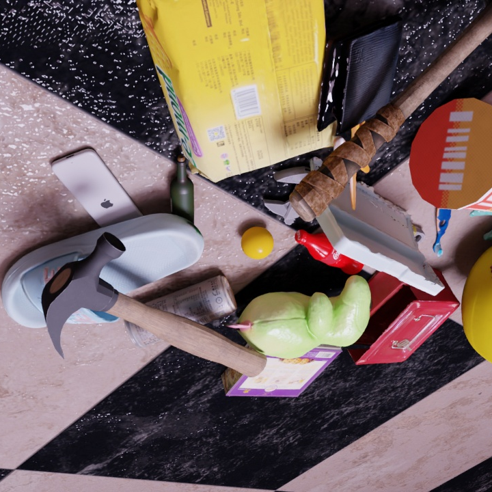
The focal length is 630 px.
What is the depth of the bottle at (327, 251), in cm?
82.6
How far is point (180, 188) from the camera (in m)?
0.66
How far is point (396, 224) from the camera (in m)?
0.72
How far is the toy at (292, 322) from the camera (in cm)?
86.4
